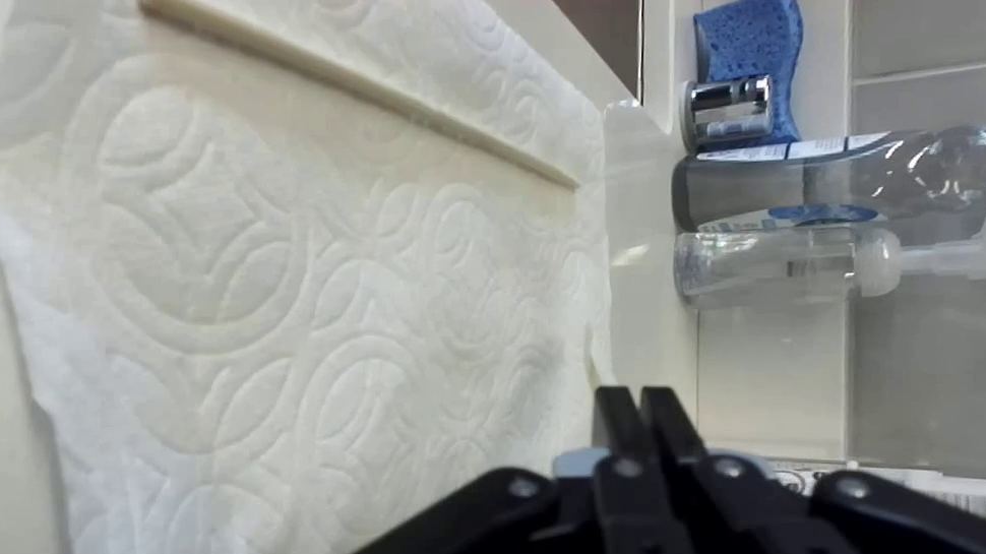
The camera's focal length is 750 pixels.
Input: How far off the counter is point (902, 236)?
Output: approx. 134 mm
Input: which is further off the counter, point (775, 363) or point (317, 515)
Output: point (775, 363)
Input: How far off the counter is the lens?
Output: approx. 115 mm
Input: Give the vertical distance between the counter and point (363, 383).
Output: approx. 0 mm
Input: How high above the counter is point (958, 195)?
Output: approx. 162 mm
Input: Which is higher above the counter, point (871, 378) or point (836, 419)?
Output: point (871, 378)
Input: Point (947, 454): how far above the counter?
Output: approx. 165 mm
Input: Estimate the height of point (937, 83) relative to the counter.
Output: approx. 157 mm
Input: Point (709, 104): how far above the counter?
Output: approx. 19 mm
